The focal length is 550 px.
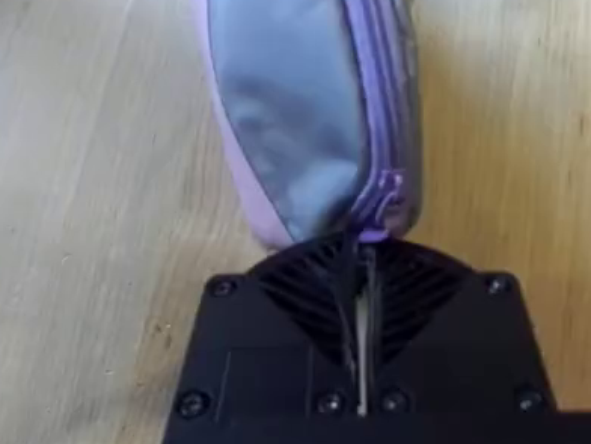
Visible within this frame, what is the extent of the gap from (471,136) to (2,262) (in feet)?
0.743

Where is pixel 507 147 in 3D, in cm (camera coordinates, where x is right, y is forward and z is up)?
(10.9, 27.4, 3.9)

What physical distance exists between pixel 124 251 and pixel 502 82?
0.206 m

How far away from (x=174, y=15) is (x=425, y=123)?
136 mm

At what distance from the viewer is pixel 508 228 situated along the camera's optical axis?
0.267 metres

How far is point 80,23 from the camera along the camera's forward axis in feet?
0.918

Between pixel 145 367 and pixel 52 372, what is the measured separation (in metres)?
0.038

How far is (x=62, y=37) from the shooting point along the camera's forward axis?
0.913ft

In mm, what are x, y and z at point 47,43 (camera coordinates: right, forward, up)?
(-117, 277, 85)

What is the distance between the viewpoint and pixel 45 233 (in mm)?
261

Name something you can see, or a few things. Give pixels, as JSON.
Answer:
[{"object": "zipper", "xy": [379, 76]}]

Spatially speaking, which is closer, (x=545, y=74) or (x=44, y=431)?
(x=44, y=431)

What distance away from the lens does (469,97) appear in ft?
0.914

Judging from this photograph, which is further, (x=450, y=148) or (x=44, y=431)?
(x=450, y=148)

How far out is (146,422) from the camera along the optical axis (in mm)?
246

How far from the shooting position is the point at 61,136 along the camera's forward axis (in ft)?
0.883

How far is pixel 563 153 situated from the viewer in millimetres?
275
